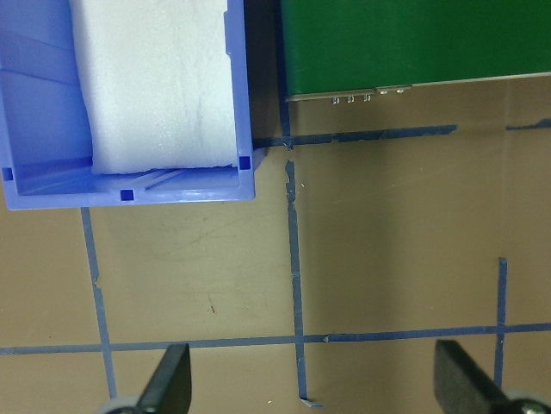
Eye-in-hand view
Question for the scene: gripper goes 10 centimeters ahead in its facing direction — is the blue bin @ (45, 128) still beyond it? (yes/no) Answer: yes
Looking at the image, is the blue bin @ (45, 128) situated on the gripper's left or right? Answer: left
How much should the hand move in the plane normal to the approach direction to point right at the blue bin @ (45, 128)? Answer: left: 22.1 centimeters, then up: 10.5 centimeters
